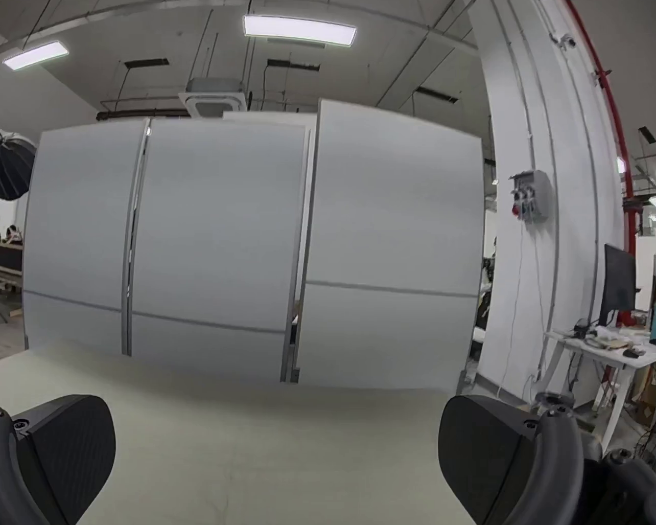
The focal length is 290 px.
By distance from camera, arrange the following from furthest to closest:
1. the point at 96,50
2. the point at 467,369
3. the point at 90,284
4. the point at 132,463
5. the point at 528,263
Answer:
the point at 96,50 > the point at 467,369 > the point at 528,263 > the point at 90,284 > the point at 132,463

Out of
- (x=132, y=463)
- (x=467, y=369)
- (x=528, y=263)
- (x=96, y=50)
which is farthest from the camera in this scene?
(x=96, y=50)

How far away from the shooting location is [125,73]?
17.389ft

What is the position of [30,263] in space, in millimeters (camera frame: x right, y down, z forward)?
(-2016, 1, 1267)

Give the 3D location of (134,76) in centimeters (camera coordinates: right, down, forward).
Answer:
(-496.7, -513.2, 557.1)

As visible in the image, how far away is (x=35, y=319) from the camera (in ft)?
4.195

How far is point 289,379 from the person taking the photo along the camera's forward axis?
162.3 cm

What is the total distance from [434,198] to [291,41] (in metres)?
5.652

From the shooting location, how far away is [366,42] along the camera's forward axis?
5.029 meters

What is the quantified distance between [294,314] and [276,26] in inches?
117.96

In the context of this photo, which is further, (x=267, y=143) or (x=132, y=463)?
(x=267, y=143)

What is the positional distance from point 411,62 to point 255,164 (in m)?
5.902

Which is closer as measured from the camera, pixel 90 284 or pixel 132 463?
pixel 132 463

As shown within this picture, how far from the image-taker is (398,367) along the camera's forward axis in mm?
1717

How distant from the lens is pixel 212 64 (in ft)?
18.561

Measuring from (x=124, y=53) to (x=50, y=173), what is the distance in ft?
20.170

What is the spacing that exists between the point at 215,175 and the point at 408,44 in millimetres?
5884

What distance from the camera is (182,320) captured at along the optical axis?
1.489m

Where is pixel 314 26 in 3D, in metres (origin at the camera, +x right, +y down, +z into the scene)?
(-0.024, -2.517, 2.455)

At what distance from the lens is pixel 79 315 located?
4.441 feet

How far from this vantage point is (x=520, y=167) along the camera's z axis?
2190mm

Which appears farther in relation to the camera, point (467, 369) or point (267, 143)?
point (467, 369)

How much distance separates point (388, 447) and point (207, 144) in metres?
1.703
